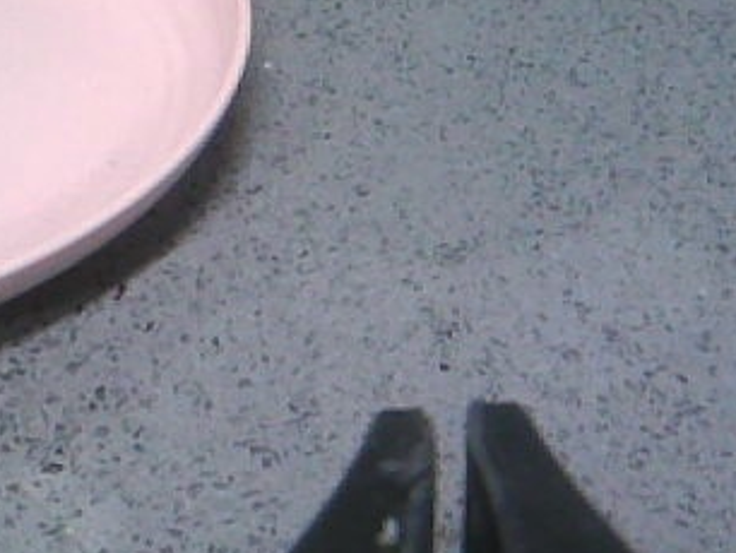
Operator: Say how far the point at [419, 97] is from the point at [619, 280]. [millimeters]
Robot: 79 mm
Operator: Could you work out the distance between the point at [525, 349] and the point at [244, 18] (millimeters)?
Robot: It comes to 110 mm.
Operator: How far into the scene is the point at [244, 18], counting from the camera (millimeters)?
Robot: About 294 mm from the camera.
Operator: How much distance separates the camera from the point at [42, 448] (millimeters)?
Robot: That's 230 mm.
